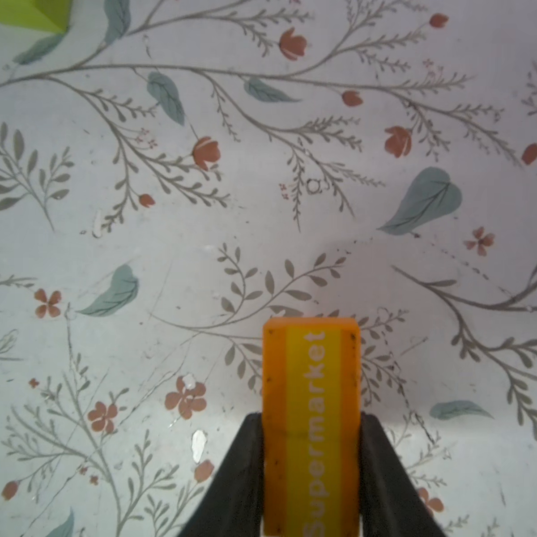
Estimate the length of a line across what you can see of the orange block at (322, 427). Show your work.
Physical size ~ 2.6 cm
Opposite edges: (263, 427), (359, 427)
Size in pixels = 359 - 263 = 96 px
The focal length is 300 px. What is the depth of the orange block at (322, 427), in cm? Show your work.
Depth = focal length * physical size / size in pixels = 300 * 2.6 / 96 = 8.1 cm
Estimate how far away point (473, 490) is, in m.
0.121
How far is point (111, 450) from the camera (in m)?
0.125
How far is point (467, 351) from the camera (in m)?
0.120
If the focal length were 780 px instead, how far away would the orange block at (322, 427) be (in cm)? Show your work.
Depth = focal length * physical size / size in pixels = 780 * 2.6 / 96 = 21.1 cm
